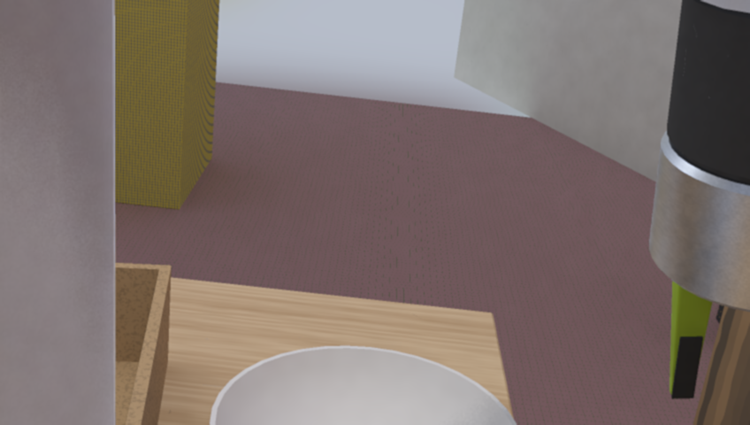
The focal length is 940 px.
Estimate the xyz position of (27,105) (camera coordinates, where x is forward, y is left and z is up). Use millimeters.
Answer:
(145, 53, 16)

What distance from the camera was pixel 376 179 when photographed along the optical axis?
383.8 cm

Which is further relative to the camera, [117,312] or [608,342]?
[608,342]

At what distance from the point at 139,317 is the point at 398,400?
0.616 ft

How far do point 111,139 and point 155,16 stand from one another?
9.935 feet

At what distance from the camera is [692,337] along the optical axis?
0.433 m

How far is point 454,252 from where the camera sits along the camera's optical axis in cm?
320.1

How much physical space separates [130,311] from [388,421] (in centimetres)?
19.2

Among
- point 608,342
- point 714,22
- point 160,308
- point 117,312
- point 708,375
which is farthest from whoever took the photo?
point 608,342

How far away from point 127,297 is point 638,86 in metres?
3.962

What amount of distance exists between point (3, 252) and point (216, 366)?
0.535 m

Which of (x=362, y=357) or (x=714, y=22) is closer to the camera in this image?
(x=714, y=22)

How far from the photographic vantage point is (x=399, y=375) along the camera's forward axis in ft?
2.016

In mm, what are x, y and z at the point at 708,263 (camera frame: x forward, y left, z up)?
(324, -115, -18)

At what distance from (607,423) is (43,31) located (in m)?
2.304

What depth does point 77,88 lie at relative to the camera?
154 millimetres

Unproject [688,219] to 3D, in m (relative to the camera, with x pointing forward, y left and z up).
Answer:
(0.325, -0.108, -0.002)

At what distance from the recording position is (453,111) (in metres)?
5.038

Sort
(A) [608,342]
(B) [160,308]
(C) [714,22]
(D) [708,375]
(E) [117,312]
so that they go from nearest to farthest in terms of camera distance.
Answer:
1. (C) [714,22]
2. (B) [160,308]
3. (E) [117,312]
4. (D) [708,375]
5. (A) [608,342]

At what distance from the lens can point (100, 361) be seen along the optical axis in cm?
18.0

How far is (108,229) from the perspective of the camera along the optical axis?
0.174 m

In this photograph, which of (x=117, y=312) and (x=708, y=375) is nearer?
(x=117, y=312)

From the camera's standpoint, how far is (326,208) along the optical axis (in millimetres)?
3464
